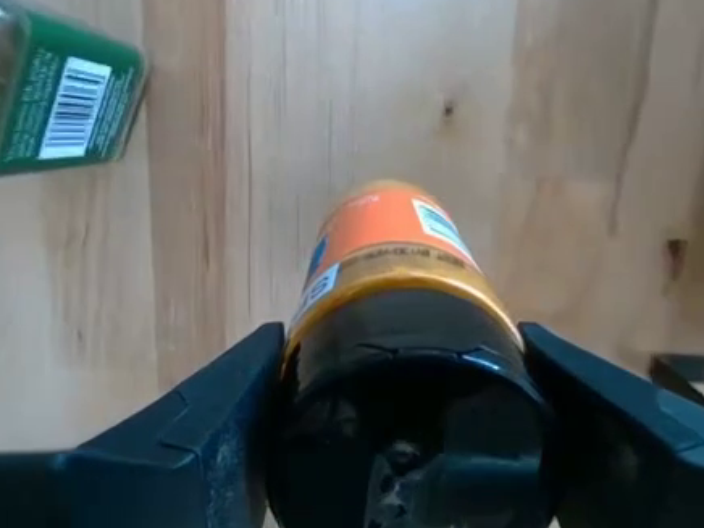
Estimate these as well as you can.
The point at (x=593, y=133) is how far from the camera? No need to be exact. 19 cm.
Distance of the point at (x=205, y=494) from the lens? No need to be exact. 6 cm.
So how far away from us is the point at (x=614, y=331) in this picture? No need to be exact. 20 cm.
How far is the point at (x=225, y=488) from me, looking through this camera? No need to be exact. 7 cm.
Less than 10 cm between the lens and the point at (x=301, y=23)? No.
